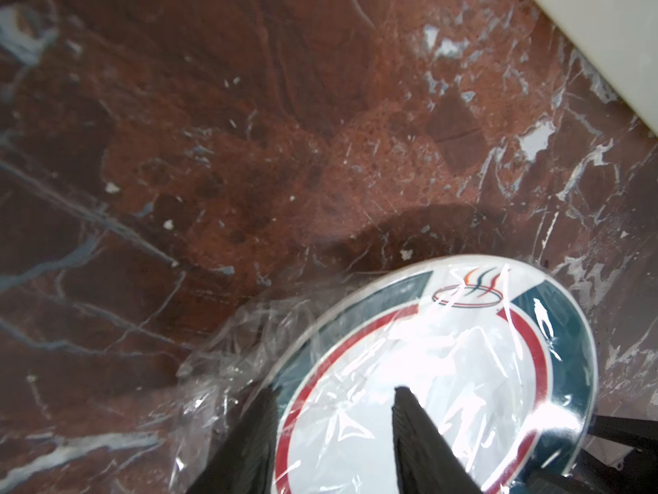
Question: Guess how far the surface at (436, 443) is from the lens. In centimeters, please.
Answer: 6.9 cm.

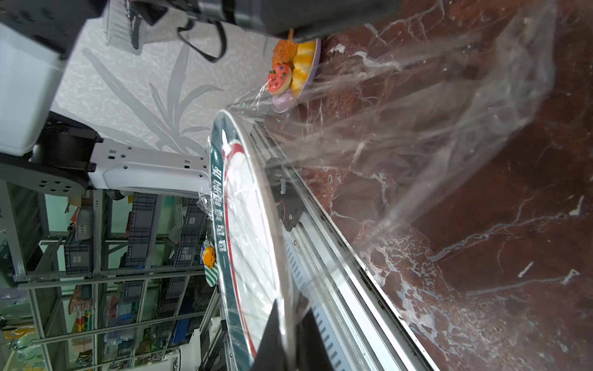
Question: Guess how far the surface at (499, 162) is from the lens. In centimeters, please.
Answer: 19.4 cm.

